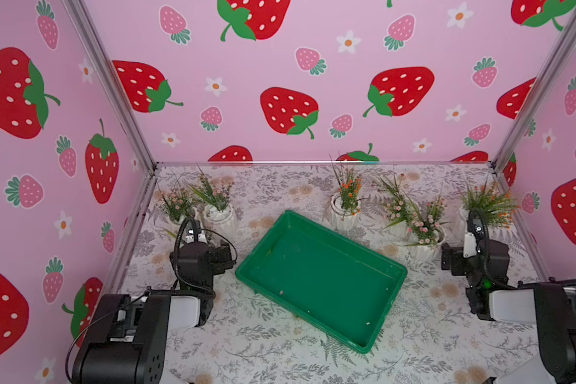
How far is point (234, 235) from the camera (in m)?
1.05
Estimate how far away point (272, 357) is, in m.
0.85
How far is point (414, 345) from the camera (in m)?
0.86
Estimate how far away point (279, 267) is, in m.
0.99
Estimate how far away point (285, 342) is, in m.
0.87
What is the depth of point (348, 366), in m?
0.83
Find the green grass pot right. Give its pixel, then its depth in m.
(492, 205), 0.962 m
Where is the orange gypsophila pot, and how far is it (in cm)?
(345, 206), 104.3 cm
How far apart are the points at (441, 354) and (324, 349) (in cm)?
27.2
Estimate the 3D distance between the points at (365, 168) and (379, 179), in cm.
19.8
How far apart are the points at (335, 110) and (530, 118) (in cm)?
58.2
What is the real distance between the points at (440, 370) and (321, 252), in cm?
40.3
